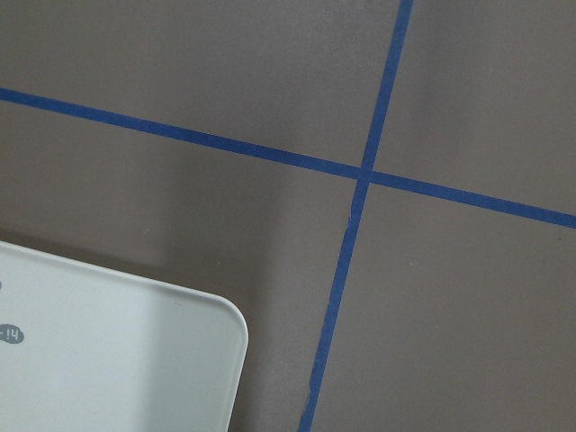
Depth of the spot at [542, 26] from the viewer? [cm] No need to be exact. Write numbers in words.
Thirty-three centimetres.
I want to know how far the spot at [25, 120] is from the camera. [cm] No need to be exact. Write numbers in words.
Thirty-five centimetres.
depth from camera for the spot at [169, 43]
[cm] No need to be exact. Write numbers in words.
Thirty-four centimetres.
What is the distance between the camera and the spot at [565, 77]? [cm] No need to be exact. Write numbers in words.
Thirty-three centimetres.
